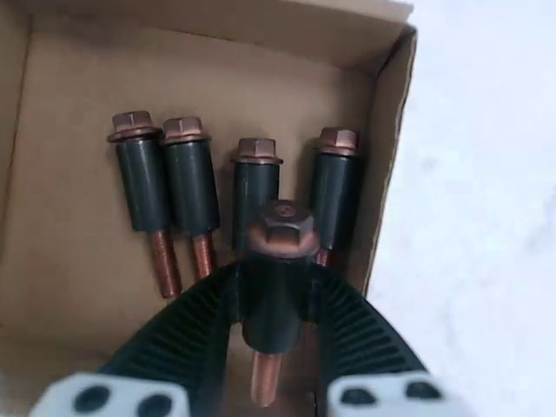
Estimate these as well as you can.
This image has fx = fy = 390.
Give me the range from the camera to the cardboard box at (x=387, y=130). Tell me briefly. In camera coordinates, the cardboard box at (x=387, y=130) has a depth of 13.9 centimetres.
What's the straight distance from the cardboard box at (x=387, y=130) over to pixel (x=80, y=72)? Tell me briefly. Between the cardboard box at (x=387, y=130) and pixel (x=80, y=72), the distance is 13.0 centimetres.
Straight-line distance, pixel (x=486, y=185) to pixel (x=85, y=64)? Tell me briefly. In the real scene, pixel (x=486, y=185) and pixel (x=85, y=64) are separated by 17.6 centimetres, point to point.
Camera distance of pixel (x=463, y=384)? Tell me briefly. The camera is separated from pixel (x=463, y=384) by 17.0 centimetres.
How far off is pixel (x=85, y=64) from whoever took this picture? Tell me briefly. In this image, the depth of pixel (x=85, y=64) is roughly 16.6 centimetres.
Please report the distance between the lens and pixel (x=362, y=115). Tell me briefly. Seen from the camera, pixel (x=362, y=115) lies at a depth of 16.2 centimetres.
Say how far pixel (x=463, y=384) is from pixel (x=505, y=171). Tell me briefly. The actual distance between pixel (x=463, y=384) and pixel (x=505, y=171) is close to 9.3 centimetres.
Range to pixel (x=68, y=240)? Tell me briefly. Pixel (x=68, y=240) lies at roughly 17.3 centimetres from the camera.
